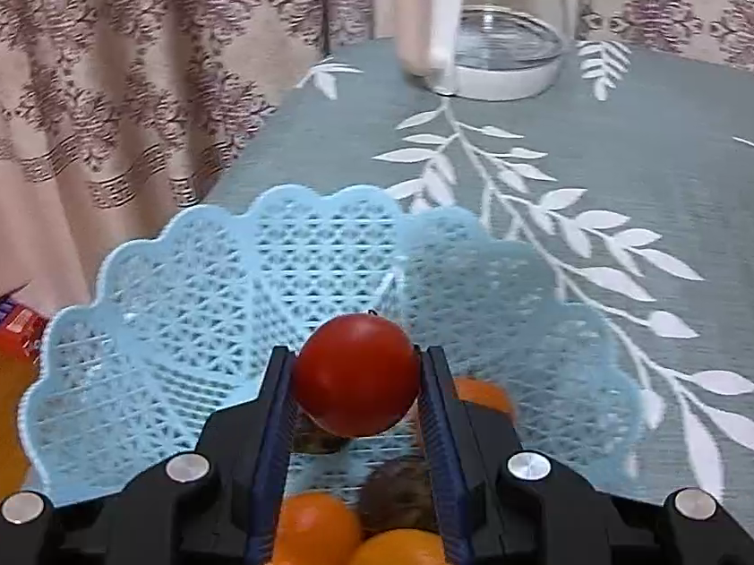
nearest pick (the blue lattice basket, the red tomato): the red tomato
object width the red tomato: 26 millimetres
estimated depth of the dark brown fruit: 170 millimetres
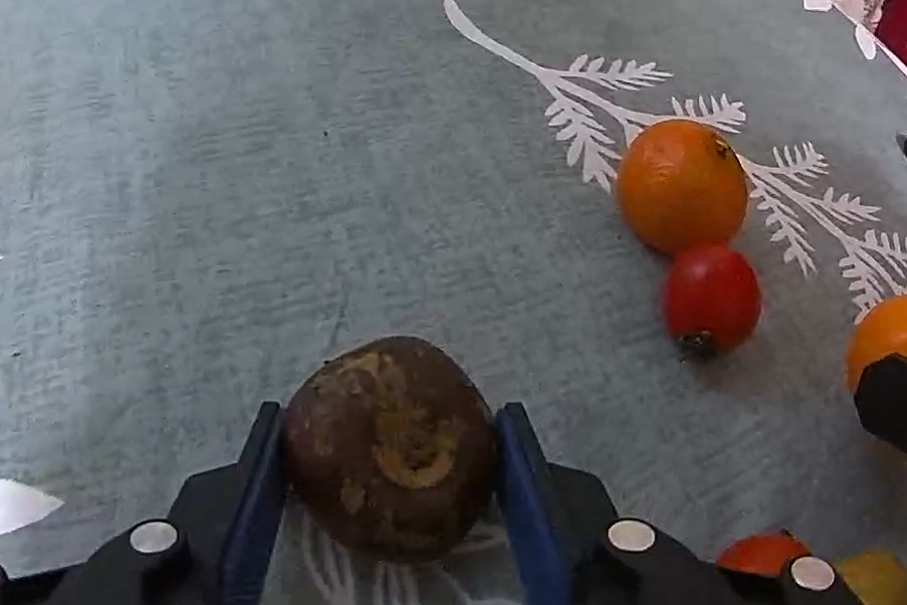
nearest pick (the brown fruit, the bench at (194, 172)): the brown fruit
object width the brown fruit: 38 millimetres
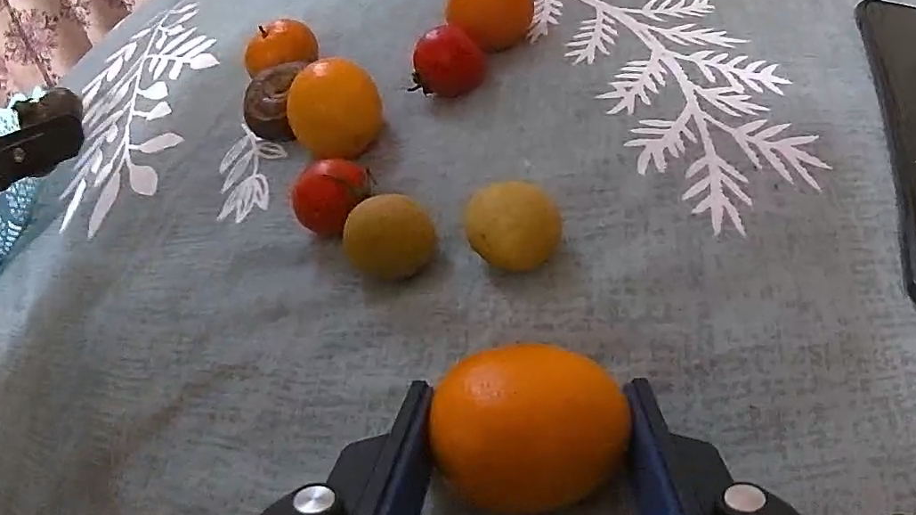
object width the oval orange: 40 millimetres
